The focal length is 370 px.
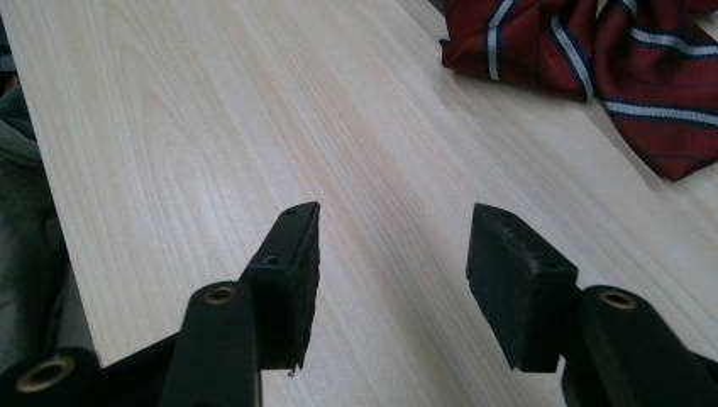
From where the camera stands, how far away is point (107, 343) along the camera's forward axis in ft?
0.56

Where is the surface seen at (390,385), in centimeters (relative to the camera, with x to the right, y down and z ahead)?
(1.3, 7.3, 14.7)

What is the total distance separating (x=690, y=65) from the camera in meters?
0.16

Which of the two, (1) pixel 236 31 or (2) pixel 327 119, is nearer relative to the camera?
(2) pixel 327 119

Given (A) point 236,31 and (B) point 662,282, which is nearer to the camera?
(B) point 662,282

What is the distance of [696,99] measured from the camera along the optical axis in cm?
15.0

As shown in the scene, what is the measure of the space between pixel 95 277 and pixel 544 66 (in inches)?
9.16

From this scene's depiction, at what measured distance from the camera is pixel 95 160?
0.661 ft

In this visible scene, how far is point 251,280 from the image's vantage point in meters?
0.07

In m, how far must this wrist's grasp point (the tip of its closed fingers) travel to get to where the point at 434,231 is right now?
0.06

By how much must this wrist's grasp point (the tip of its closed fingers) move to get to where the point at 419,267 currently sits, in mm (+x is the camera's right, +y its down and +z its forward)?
(17, 21, 46)

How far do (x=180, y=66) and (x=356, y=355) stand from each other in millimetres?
184

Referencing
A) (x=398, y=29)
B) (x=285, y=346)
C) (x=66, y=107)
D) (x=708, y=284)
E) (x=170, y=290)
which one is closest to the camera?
(x=285, y=346)

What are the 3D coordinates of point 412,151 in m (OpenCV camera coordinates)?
(0.025, -0.024, 0.174)

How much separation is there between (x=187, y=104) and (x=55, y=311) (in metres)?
0.18

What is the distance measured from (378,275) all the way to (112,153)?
0.16 metres

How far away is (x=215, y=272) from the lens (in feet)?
0.56

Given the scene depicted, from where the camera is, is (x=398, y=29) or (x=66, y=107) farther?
(x=66, y=107)

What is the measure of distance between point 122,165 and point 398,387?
17.9cm

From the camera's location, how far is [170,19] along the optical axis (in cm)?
22.3

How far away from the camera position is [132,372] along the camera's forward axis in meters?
0.06

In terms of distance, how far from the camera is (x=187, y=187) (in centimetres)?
18.7

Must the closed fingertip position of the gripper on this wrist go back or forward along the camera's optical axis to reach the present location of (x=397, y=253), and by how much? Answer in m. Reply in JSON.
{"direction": "forward", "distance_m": 0.050}

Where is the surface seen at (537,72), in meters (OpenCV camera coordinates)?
(0.078, -0.057, 0.160)

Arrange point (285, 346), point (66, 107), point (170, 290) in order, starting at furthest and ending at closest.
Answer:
1. point (66, 107)
2. point (170, 290)
3. point (285, 346)

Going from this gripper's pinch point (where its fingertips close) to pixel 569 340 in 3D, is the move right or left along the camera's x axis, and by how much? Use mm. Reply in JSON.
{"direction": "right", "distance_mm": 31}

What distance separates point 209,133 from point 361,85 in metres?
0.08
